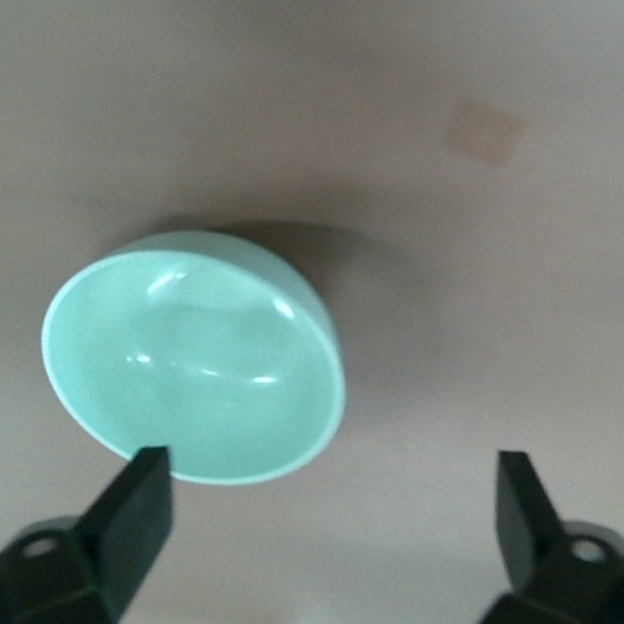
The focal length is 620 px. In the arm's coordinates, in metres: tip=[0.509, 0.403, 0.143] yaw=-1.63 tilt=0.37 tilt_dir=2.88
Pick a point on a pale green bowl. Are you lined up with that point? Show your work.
Pale green bowl: pixel (189, 343)
Going straight down, the gripper lands at: (376, 229)
Gap right in the image ≈ -0.097 m
Gap up in the image ≈ -0.065 m
Image right, in the arm's axes = (cos(yaw), sin(yaw)) = (cos(-1.63), sin(-1.63)) = (-0.059, -0.998)
Image up, in the arm's axes = (-sin(yaw), cos(yaw)) = (0.998, -0.059)
Move = gap right * image right + gap up * image up = -0.097 * (-0.059, -0.998) + (-0.065) * (0.998, -0.059) = (-0.059, 0.101) m
New position = tip + move = (0.509, 0.403) + (-0.059, 0.101) = (0.450, 0.504) m
Length of the move = sqrt((-0.059)^2 + 0.101^2) = 0.117 m
Lined up (within 0.02 m)? 0.117 >= 0.02, so no
